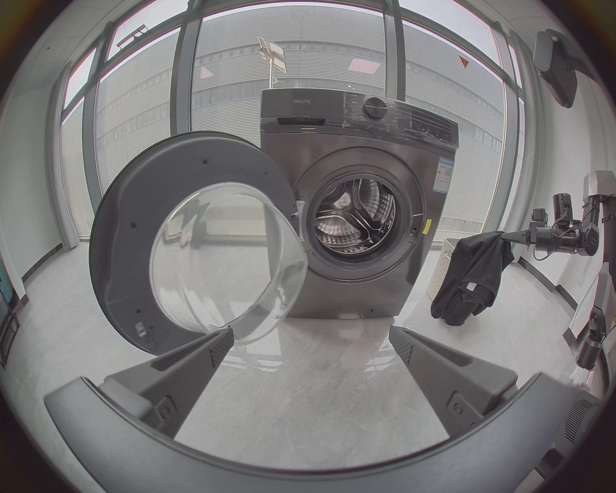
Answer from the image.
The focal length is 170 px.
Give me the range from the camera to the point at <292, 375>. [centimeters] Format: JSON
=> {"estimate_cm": 50.2}
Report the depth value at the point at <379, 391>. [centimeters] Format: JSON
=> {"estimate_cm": 43.9}
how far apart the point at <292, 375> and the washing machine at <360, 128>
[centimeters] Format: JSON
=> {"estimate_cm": 79.9}
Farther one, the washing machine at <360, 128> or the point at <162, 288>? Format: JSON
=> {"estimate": "washing machine at <360, 128>"}
